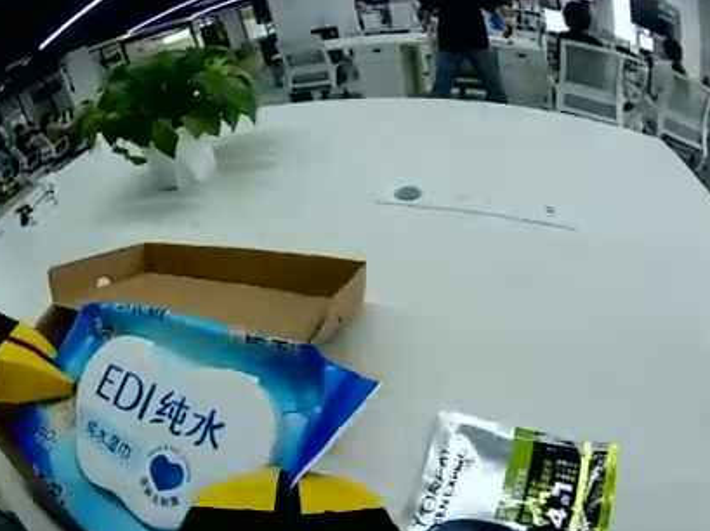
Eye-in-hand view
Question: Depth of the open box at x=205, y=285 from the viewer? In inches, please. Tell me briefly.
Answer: Somewhere near 15in.

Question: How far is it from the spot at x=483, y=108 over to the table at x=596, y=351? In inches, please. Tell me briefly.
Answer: 30in or so.

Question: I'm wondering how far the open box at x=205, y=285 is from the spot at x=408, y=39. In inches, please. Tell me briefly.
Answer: Roughly 127in.

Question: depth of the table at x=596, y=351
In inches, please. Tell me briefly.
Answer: About 11in.

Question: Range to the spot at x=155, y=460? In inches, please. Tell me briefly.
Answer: Looks like 4in.

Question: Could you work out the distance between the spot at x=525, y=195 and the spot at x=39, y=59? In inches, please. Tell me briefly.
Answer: Around 282in, point to point.

